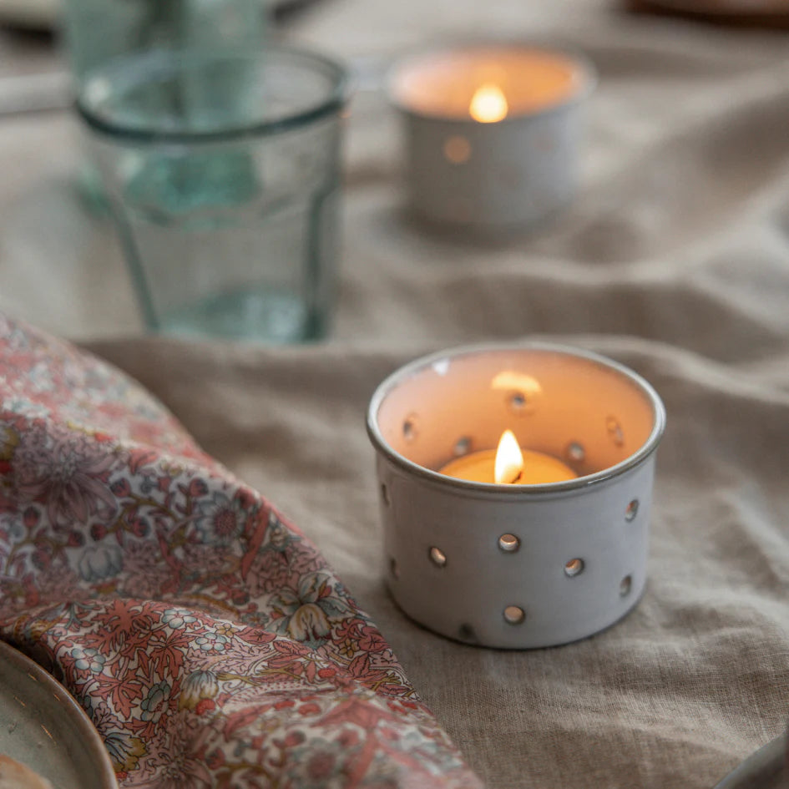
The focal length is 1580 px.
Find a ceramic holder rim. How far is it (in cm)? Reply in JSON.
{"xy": [517, 488], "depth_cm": 35.5}
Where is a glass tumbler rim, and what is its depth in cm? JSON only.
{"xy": [230, 132], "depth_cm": 48.2}
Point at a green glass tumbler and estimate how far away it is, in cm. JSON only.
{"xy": [223, 188], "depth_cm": 51.9}
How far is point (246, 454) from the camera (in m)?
0.48
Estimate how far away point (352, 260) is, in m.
0.60
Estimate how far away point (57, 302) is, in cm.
58.2
